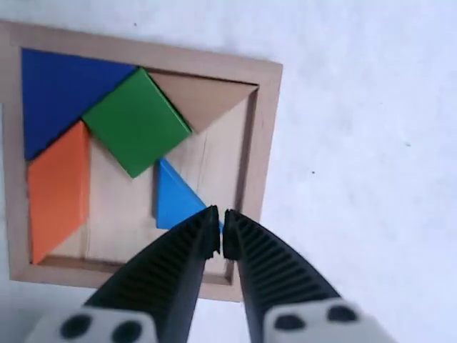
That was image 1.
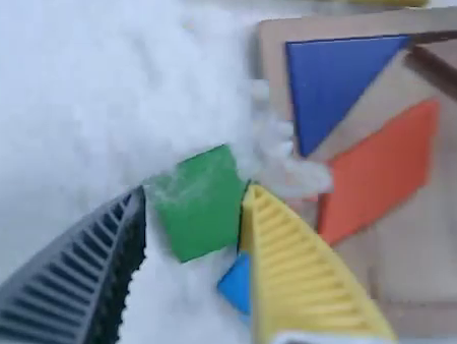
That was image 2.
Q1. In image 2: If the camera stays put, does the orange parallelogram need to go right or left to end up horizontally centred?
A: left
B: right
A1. A: left

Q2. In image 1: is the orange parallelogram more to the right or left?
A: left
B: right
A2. A: left

